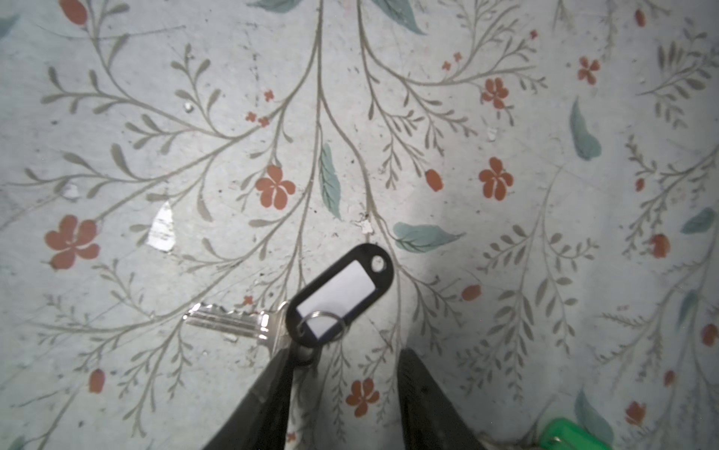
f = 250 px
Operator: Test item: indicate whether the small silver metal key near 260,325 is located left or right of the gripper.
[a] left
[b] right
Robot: a
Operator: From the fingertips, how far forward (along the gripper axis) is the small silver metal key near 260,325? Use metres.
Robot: 0.010 metres.
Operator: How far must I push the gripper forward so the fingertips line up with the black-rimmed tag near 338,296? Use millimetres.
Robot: 16 millimetres.
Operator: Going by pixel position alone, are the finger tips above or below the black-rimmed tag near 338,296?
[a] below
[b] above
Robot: a
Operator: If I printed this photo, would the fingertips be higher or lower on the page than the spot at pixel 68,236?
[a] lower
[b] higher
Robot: a
